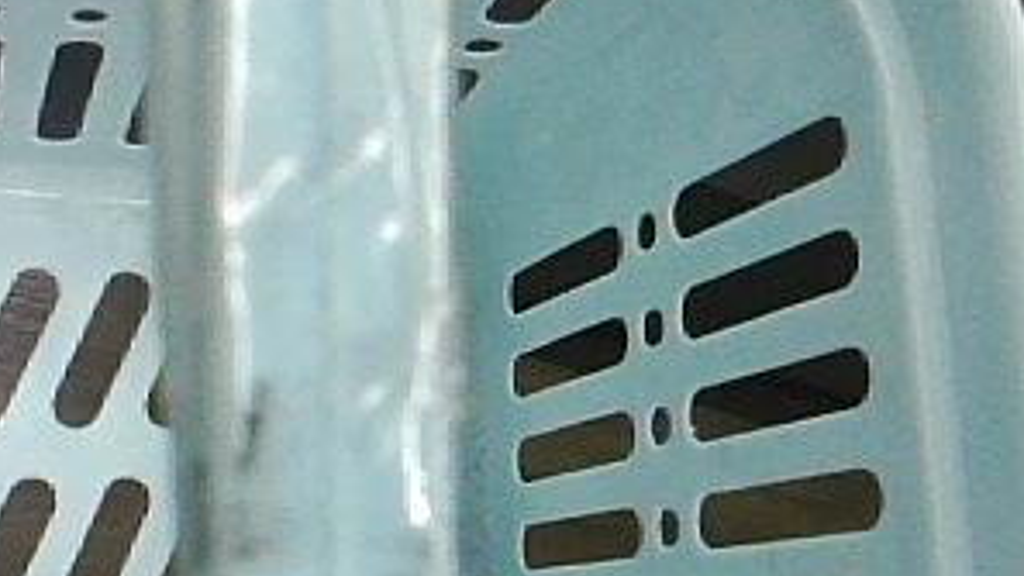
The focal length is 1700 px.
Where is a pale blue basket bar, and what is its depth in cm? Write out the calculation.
Location: (301, 229)
Opposite edges: (162, 368), (455, 361)
Size in the image = sqrt((455 - 162)^2 + (368 - 361)^2) = 293 px
True size: about 1.4 cm
Distance from the camera = focal length * true size / size in the image = 1700 * 1.4 / 293 = 8.1 cm
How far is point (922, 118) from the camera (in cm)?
22.1
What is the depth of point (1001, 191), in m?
0.212
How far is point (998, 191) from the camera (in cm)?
21.3
